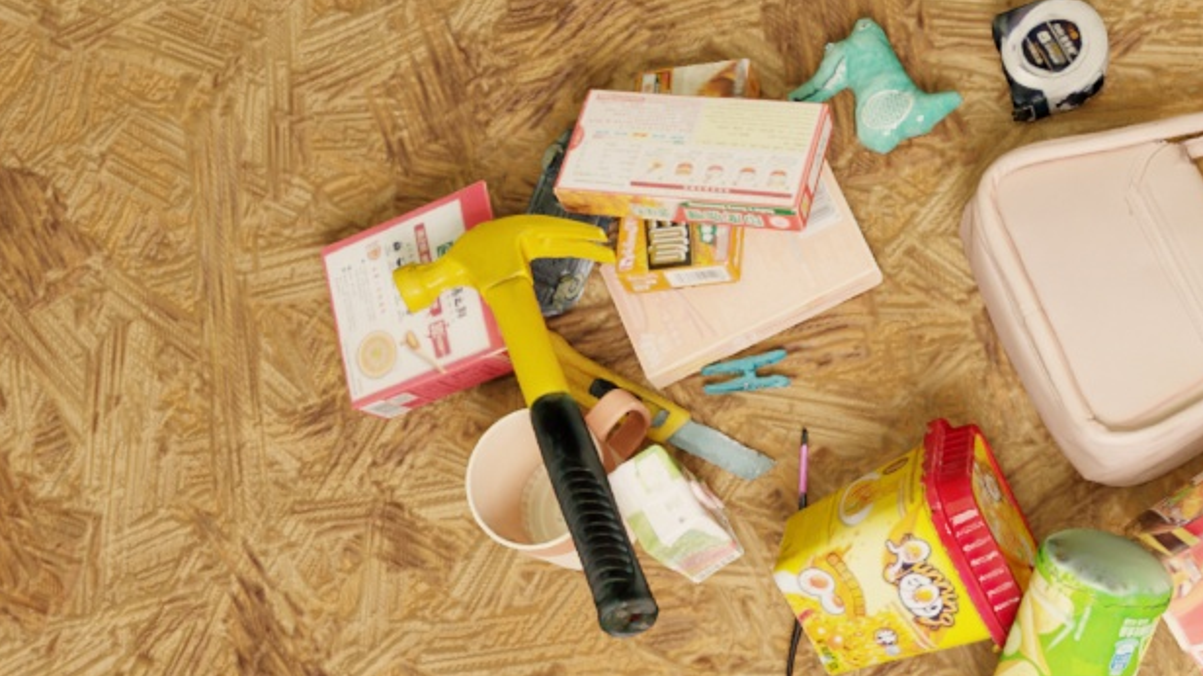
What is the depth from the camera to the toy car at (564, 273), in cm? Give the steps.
Edge pixels: (563, 133), (578, 301)
Real size across the view ≈ 10.7 cm
Apparent size = √((578 - 563)² + (301 - 133)²) = 169 px
Focal length ≈ 1790 px
Distance = focal length × real size / apparent size = 1790 × 10.7 / 169 = 113.3 cm
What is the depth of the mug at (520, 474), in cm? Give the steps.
Edge pixels: (620, 389), (532, 558)
Real size across the view ≈ 11.4 cm
Apparent size = √((620 - 532)² + (558 - 389)²) = 191 px
Distance = focal length × real size / apparent size = 1790 × 11.4 / 191 = 106.8 cm
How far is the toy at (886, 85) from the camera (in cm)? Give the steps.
Edge pixels: (827, 44), (929, 131)
Real size across the view ≈ 8.3 cm
Apparent size = √((929 - 827)² + (131 - 44)²) = 134 px
Distance = focal length × real size / apparent size = 1790 × 8.3 / 134 = 110.9 cm
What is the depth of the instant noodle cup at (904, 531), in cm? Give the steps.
Edge pixels: (797, 621), (1018, 502)
Real size across the view ≈ 14.1 cm
Apparent size = √((1018 - 797)² + (621 - 502)²) = 251 px
Distance = focal length × real size / apparent size = 1790 × 14.1 / 251 = 100.6 cm
